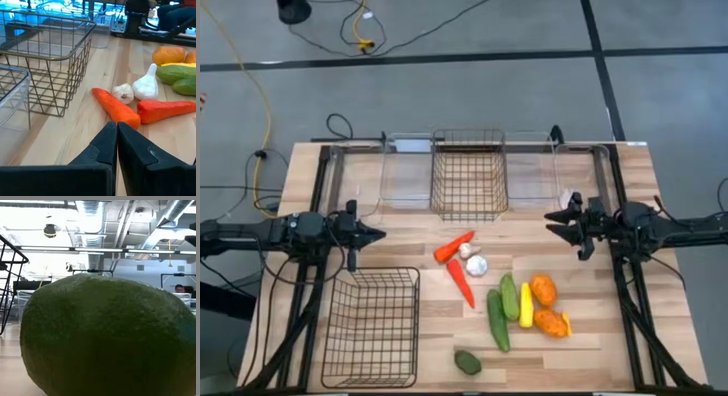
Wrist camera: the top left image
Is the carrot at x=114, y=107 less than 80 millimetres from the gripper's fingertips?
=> no
